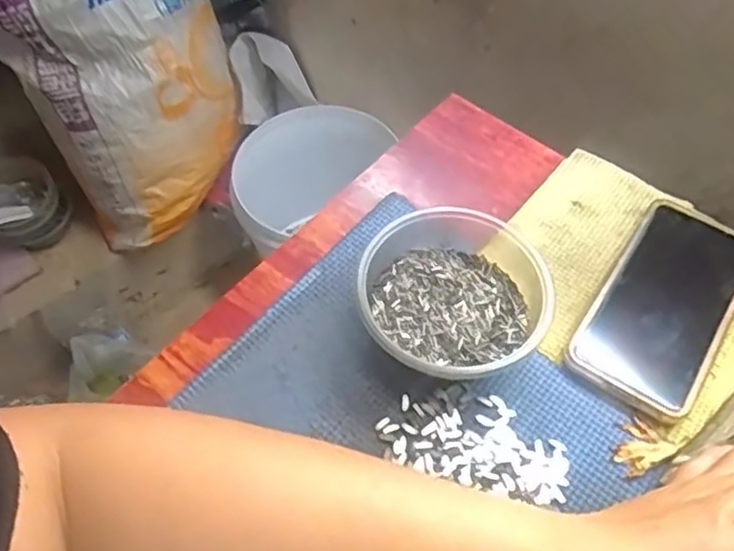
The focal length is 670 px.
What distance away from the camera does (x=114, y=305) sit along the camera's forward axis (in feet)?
3.770

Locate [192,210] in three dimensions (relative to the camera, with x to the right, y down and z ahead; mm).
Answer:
(-281, -104, 1078)

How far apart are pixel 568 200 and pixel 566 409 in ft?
0.544

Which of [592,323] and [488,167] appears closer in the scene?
[592,323]

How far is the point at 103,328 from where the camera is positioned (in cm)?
114.5

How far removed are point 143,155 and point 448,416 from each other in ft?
2.467

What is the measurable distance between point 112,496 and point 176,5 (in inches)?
32.85

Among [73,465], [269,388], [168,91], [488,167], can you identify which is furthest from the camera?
[168,91]

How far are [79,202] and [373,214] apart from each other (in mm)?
819

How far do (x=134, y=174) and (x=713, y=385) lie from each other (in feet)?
2.713

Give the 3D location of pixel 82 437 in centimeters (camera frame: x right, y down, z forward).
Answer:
(-11.5, 6.5, 26.8)

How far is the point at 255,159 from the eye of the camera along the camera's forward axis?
1159 millimetres

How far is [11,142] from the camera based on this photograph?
112.6 cm

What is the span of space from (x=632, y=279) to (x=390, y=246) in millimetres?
163

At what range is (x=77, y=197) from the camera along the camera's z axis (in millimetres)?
1139

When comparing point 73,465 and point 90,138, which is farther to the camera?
point 90,138

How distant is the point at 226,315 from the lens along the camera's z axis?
0.454 m

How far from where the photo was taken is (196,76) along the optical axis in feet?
3.383

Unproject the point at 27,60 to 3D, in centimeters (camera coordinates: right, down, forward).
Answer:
(-48.7, -30.9, 95.4)

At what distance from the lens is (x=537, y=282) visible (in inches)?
16.42

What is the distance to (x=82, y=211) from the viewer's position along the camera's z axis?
1124 millimetres

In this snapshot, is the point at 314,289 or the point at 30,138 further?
the point at 30,138

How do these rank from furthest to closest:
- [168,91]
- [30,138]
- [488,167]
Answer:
1. [30,138]
2. [168,91]
3. [488,167]
